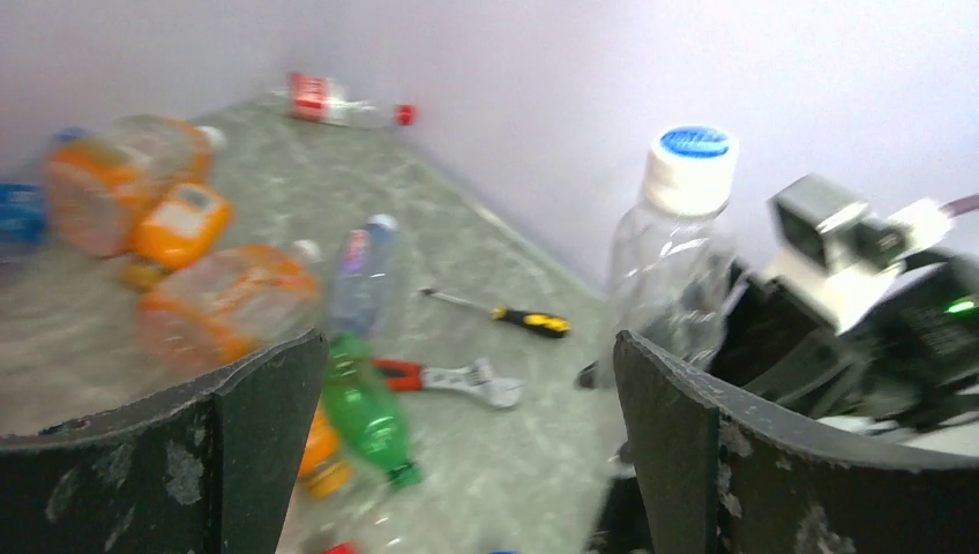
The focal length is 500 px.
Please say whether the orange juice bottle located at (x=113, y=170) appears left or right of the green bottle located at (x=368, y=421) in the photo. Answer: Left.
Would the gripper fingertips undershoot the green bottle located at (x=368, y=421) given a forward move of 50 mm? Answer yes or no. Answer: Yes.
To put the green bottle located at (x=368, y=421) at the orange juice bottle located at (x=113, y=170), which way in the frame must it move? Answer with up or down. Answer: Up.
